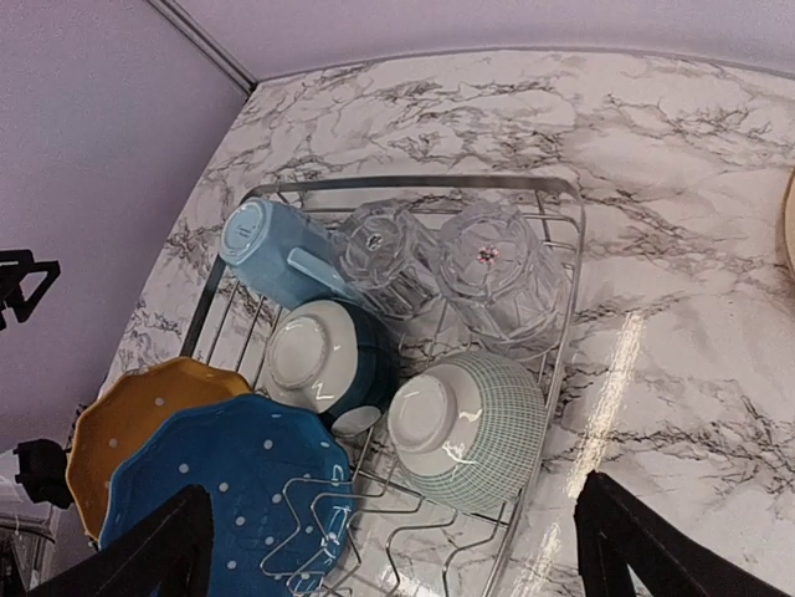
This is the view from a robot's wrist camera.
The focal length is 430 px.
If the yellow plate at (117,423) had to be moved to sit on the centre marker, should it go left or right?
Right

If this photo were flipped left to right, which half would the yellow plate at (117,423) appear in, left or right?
Right

